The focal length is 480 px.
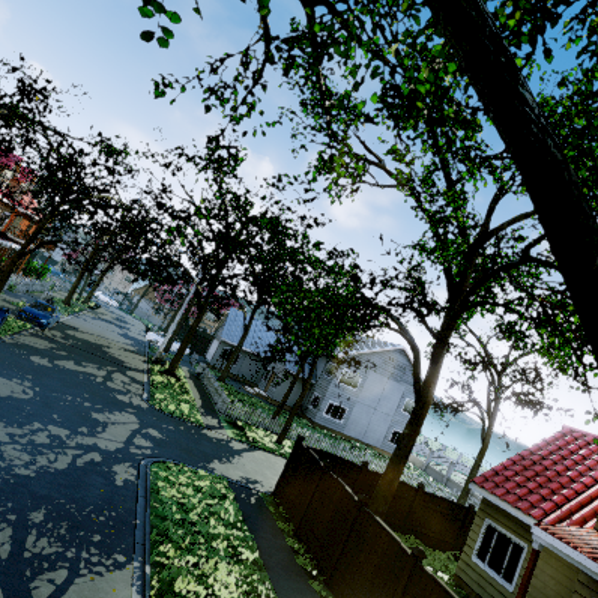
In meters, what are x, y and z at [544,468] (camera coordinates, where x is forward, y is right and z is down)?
(15.68, 8.48, 5.80)

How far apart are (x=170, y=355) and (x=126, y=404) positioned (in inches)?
1020

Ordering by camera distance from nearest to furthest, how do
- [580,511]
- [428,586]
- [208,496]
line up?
[428,586] < [580,511] < [208,496]

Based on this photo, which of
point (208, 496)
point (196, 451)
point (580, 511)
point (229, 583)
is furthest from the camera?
point (196, 451)

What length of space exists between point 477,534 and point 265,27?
16261 millimetres

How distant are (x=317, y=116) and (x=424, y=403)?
10.7m

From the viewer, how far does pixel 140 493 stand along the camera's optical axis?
539 inches

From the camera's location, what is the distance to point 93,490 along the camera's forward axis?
1272 cm

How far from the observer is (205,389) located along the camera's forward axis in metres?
36.3

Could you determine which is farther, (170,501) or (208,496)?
(208,496)

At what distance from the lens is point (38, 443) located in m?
14.2

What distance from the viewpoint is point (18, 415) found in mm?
15694

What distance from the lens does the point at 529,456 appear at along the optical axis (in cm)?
1674

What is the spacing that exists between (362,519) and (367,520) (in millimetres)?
227

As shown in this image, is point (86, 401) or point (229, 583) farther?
point (86, 401)

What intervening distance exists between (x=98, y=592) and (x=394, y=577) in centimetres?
563

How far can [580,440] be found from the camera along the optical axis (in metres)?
16.4

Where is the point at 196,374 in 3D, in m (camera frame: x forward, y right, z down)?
(41.33, -8.04, 6.13)

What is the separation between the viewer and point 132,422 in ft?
65.9

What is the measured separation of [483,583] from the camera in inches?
587

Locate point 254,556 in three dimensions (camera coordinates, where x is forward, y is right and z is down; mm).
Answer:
(12213, -961, 6226)

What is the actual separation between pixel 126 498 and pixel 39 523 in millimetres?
2925

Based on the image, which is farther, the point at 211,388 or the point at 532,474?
the point at 211,388
